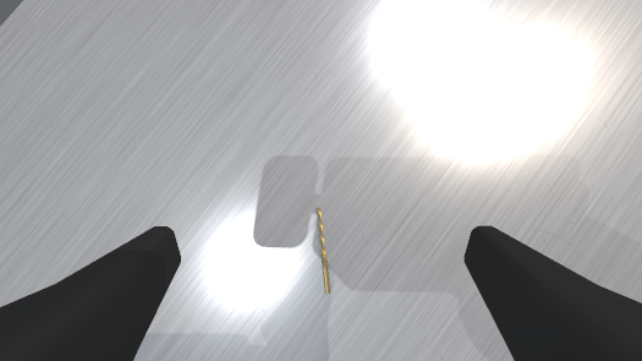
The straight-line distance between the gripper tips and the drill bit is 8.2 cm.
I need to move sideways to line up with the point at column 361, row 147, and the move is 2.7 cm right.
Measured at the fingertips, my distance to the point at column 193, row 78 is 15.3 cm.
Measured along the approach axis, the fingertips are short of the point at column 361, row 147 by 9.3 cm.
